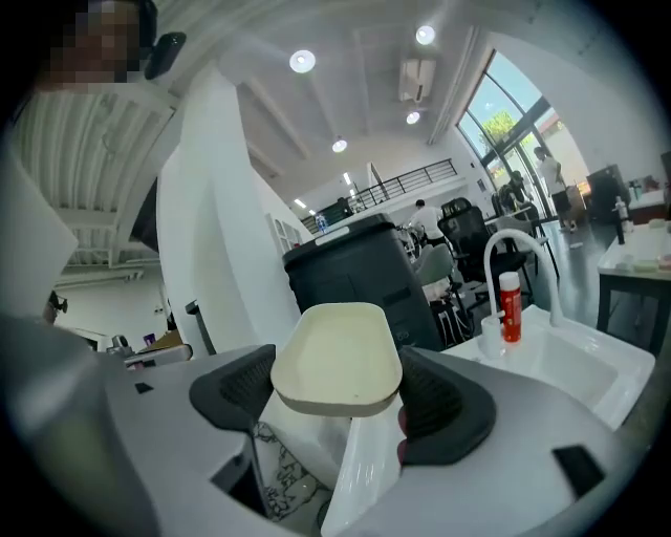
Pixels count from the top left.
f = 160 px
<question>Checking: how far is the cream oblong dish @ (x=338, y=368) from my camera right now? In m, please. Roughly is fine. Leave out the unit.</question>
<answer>0.09</answer>
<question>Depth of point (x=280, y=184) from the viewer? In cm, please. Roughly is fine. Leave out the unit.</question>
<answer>560</answer>
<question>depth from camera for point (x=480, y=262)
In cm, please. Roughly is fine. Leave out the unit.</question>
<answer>125</answer>
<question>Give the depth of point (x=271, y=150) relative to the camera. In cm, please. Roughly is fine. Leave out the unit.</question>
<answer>429</answer>
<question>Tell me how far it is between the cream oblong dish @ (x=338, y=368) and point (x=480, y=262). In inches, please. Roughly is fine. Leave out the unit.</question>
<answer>72</answer>
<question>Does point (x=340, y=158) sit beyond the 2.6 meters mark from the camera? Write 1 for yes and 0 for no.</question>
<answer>1</answer>
